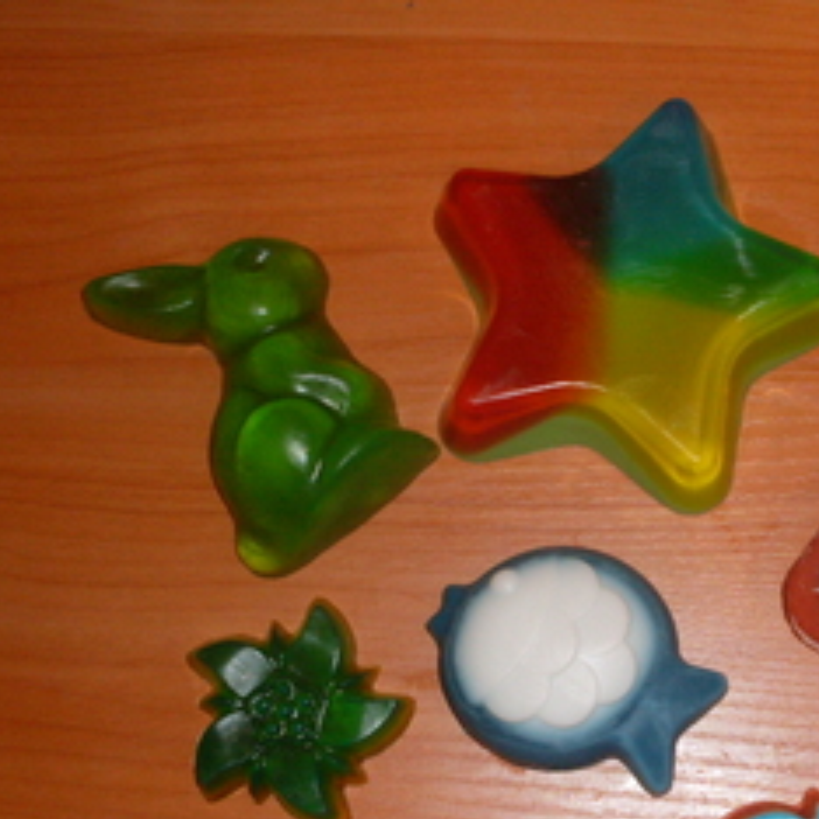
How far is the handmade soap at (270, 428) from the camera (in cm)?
40.6
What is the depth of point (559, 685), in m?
0.39
